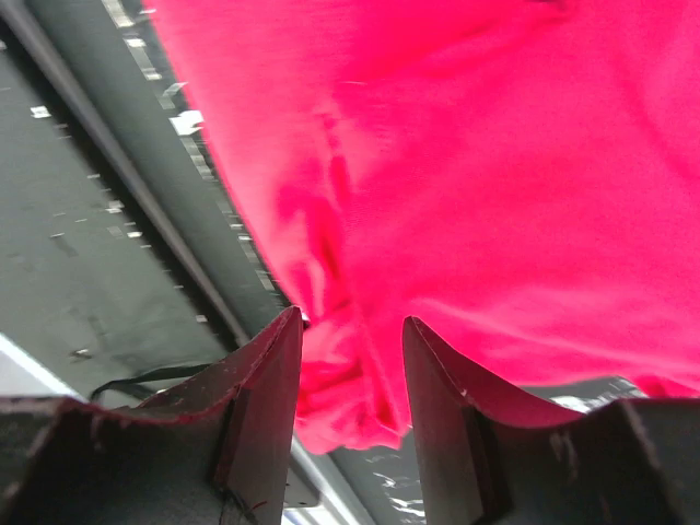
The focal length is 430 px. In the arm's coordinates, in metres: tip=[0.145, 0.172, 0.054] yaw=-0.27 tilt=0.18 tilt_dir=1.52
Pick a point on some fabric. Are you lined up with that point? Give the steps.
Fabric: at (473, 166)
Spot straight below the gripper: (352, 263)
Offset right in the image: about 0.043 m
Offset up in the image: about 0.041 m
Image right, in the arm's axes = (cos(yaw), sin(yaw)) = (cos(-0.27), sin(-0.27)) = (0.964, -0.267)
Image up, in the arm's axes = (-sin(yaw), cos(yaw)) = (0.267, 0.964)
Move = offset right * image right + offset up * image up = 0.043 * (0.964, -0.267) + 0.041 * (0.267, 0.964) = (0.052, 0.028) m
New position = tip + move = (0.145, 0.172) + (0.052, 0.028) = (0.197, 0.200) m
Length of the move = sqrt(0.052^2 + 0.028^2) = 0.059 m
Lined up (within 0.02 m)? 0.059 >= 0.02, so no
